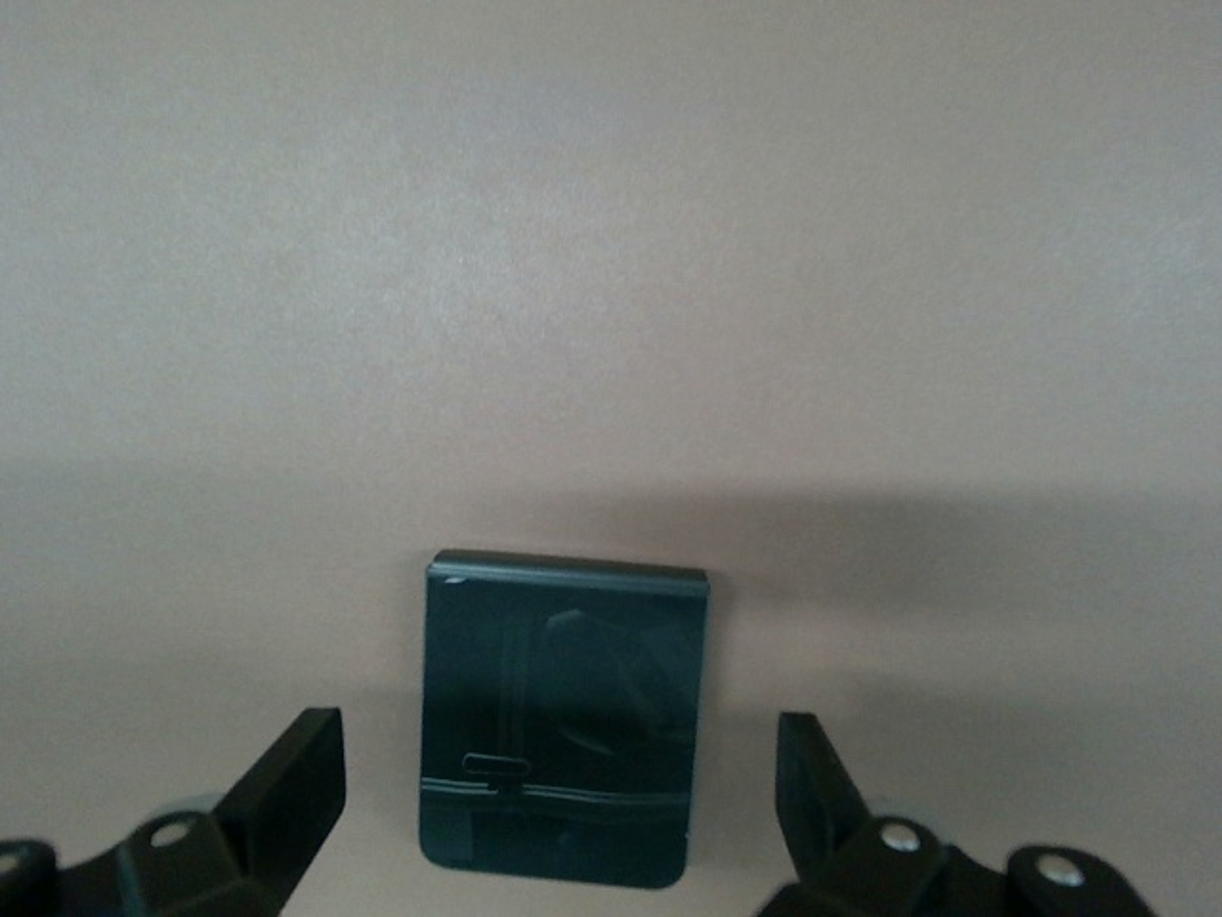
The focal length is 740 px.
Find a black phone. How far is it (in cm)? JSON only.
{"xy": [564, 669], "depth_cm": 18.9}
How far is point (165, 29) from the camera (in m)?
0.194
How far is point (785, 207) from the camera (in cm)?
18.9
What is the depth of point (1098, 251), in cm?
18.6
